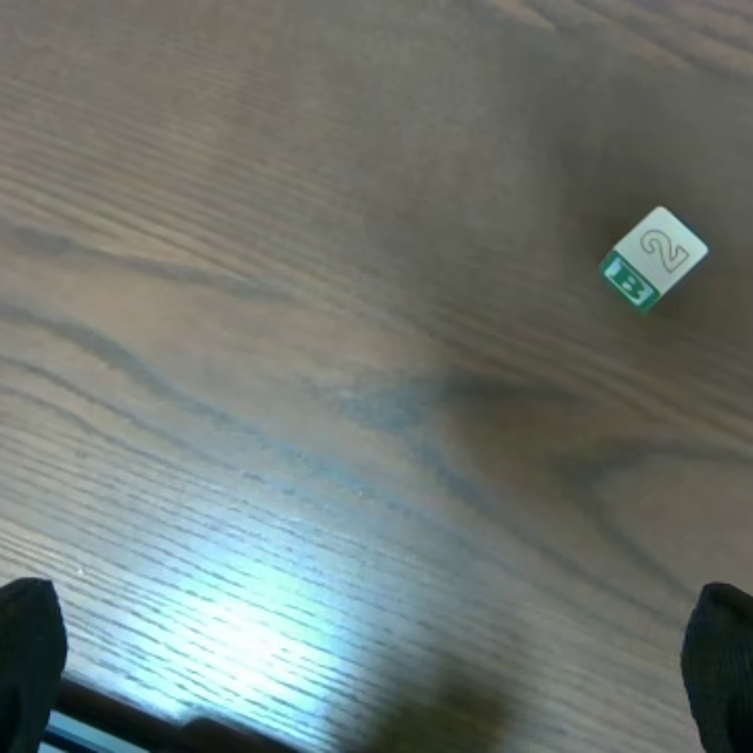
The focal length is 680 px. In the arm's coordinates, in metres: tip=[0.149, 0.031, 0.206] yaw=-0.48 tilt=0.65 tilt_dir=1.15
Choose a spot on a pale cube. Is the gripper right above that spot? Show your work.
Pale cube: at (653, 256)
Spot straight below the gripper: (382, 543)
Error right in the image ~ 0.117 m
Error up in the image ~ 0.125 m
Image right, in the arm's axes = (cos(yaw), sin(yaw)) = (cos(-0.48), sin(-0.48)) = (0.887, -0.462)
Image up, in the arm's axes = (-sin(yaw), cos(yaw)) = (0.462, 0.887)
Move = error right * image right + error up * image up = 0.117 * (0.887, -0.462) + 0.125 * (0.462, 0.887) = (0.162, 0.057) m
New position = tip + move = (0.149, 0.031) + (0.162, 0.057) = (0.311, 0.088) m
Distance to move = sqrt(0.162**2 + 0.057**2) = 0.172 m
Lined up (within 0.02 m)? 0.172 >= 0.02, so no
